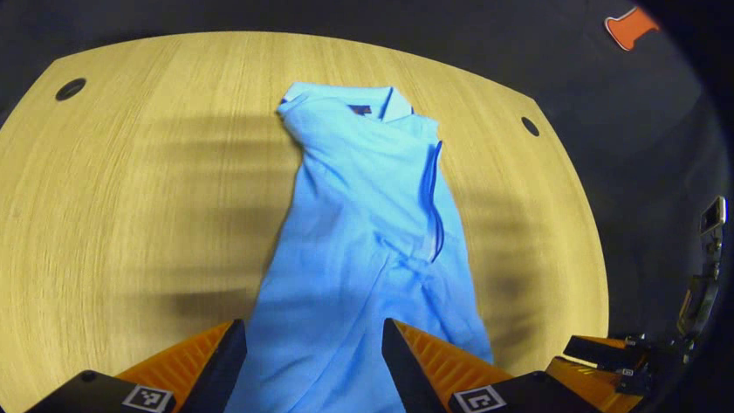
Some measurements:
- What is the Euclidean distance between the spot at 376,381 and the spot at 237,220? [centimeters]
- Around 22 cm.
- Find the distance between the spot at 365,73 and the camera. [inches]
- Around 16 in.
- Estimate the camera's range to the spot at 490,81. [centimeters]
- Around 55 cm.
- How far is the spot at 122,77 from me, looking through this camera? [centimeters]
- Around 26 cm.
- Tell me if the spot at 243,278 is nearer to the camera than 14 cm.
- No.
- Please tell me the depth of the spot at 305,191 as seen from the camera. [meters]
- Around 0.27 m.
